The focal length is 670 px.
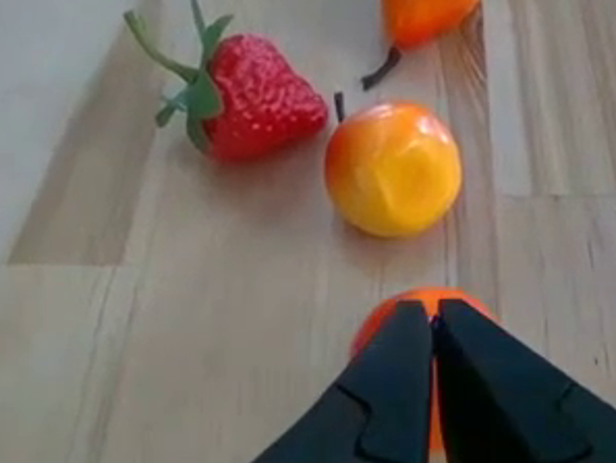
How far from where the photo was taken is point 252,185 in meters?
0.181

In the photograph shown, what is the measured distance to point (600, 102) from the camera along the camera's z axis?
0.576ft

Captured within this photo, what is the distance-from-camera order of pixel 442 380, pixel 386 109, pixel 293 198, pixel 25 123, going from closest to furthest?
pixel 442 380
pixel 386 109
pixel 293 198
pixel 25 123

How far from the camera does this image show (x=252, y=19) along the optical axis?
211mm

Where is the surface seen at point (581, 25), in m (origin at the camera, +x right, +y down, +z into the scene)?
(0.081, -0.061, 0.189)

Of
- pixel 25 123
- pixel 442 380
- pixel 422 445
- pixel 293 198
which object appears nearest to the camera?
pixel 422 445

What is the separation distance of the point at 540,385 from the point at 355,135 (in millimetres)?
88

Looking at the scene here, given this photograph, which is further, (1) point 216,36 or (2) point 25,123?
(2) point 25,123

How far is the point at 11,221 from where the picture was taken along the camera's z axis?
18.8 centimetres

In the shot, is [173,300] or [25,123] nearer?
[173,300]

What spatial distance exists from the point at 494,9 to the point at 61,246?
14.1 centimetres

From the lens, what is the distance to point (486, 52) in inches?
7.49

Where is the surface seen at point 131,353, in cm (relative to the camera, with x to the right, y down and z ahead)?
(-4.1, 2.9, 16.4)

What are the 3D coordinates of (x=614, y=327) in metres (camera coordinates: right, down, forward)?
(0.070, 0.022, 0.147)

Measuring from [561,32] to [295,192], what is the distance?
0.092m

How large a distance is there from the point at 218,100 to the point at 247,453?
0.080 m

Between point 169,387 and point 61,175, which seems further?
point 61,175

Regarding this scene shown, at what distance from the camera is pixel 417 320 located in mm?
96

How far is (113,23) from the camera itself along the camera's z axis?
8.65 inches

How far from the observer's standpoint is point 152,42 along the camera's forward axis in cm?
21.3

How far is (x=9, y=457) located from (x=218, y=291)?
0.189 ft

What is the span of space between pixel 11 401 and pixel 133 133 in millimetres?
77

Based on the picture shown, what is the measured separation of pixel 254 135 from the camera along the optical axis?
0.167 metres
